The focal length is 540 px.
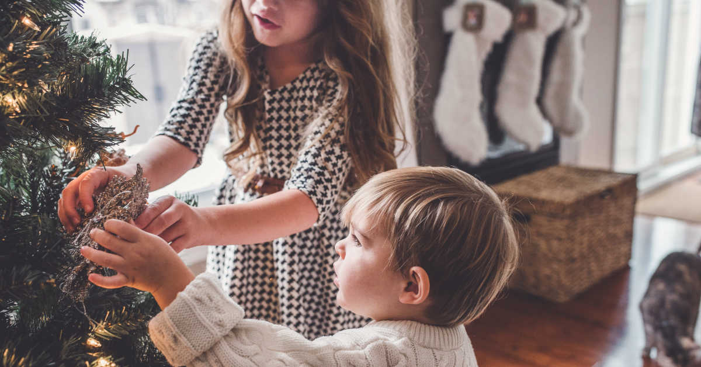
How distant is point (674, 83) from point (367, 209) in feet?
15.0

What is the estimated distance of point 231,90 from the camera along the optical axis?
39.2 inches

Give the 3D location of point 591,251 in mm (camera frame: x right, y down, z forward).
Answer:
(996, 281, 2211)

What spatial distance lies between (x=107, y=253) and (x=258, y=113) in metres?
0.55

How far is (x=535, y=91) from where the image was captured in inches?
94.8

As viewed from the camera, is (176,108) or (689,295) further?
(689,295)

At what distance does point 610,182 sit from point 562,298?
58 cm

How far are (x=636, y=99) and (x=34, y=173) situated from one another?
13.7 ft

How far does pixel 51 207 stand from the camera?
0.64 m

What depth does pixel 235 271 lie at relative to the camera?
0.99m

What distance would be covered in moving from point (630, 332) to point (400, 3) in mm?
1488

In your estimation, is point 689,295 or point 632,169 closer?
point 689,295

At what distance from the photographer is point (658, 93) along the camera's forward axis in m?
3.95

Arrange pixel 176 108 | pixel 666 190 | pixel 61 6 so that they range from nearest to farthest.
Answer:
pixel 61 6
pixel 176 108
pixel 666 190

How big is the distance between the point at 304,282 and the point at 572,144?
246cm

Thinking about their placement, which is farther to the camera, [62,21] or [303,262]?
[303,262]

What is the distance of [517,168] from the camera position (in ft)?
8.38

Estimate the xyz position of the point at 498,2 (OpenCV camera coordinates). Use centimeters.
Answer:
(62, -76, 225)

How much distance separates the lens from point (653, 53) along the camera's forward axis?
12.8ft

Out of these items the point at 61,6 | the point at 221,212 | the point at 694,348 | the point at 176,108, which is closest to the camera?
the point at 61,6

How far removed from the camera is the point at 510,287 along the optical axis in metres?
2.31

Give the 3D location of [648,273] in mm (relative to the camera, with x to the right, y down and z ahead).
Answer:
(1348, 405, 2418)

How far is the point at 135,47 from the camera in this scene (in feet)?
5.22
